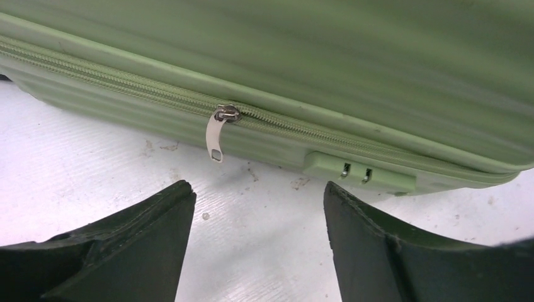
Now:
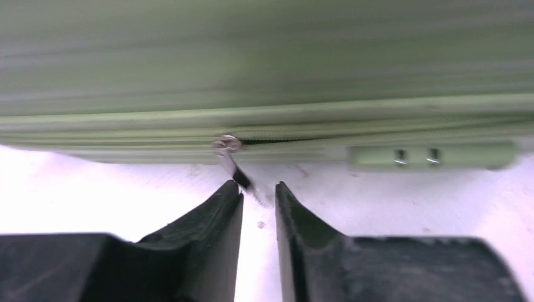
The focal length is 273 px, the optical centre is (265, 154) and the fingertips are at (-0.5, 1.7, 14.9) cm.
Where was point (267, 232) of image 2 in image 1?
[209, 223]
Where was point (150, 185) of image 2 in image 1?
[94, 155]
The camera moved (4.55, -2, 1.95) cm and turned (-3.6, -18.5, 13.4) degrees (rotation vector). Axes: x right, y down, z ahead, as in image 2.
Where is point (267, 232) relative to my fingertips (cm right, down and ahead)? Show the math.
In image 1: (209, 223)
Lens distortion: small
Without the rotation = (209, 223) rotated by (3.6, 18.5, -13.4) degrees = (313, 205)
Parallax in x = 313 − 267 = 46 px
Pixels from centre = 313 − 265 = 48 px
Depth = (focal length × move right − pixels from centre × move ahead) ÷ parallax = (273 × 4.55 − 48 × 1.95) ÷ 46 = (1242.15 − 93.6) ÷ 46 = 1148.55 ÷ 46 = 25.0 cm
Right of the camera = (x − centre x) × depth ÷ focal length = (267 − 265) × 25.0 ÷ 273 = 0.2 cm
Down from the camera = (y − centre y) × depth ÷ focal length = (232 − 154) × 25.0 ÷ 273 = 7.1 cm
From the fingertips = (right, down, depth) − fingertips = (0.2, 7.1, 25.0) − (-0.5, 1.7, 14.9) = (0.7, 5.4, 10.1) cm
If I closed now, would that point be between the fingertips? no
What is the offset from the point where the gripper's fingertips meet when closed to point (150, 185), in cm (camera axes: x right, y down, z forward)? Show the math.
In image 1: (94, 155)
Lens distortion: small
Without the rotation = (94, 155) rotated by (3.6, 18.5, -13.4) degrees = (201, 164)
Parallax in x = 201 − 150 = 51 px
Pixels from centre = 201 − 265 = -64 px
Depth = (focal length × move right − pixels from centre × move ahead) ÷ parallax = (273 × 4.55 − (-64) × 1.95) ÷ 51 = (1242.15 − (-124.8)) ÷ 51 = 1366.95 ÷ 51 = 26.8 cm
Right of the camera = (x − centre x) × depth ÷ focal length = (150 − 265) × 26.8 ÷ 273 = -11.3 cm
Down from the camera = (y − centre y) × depth ÷ focal length = (185 − 154) × 26.8 ÷ 273 = 3.0 cm
From the fingertips = (right, down, depth) − fingertips = (-11.3, 3.0, 26.8) − (-0.5, 1.7, 14.9) = (-10.8, 1.3, 11.9) cm
If I closed now, would that point be between the fingertips? no
